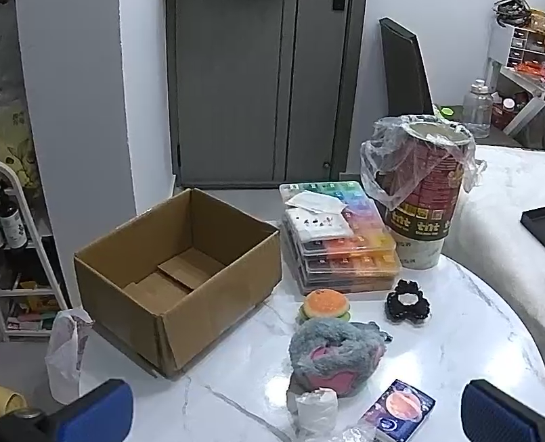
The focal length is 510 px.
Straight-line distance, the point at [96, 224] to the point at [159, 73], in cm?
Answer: roughly 69.6 cm
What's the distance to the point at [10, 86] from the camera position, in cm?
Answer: About 122.9 cm.
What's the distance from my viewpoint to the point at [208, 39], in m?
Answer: It's 1.926 m away.
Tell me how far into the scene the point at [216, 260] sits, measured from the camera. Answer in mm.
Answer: Close to 692 mm.
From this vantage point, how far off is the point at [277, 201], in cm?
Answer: The camera is 221.1 cm from the point at [277, 201].
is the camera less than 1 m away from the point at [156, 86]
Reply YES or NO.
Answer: NO.
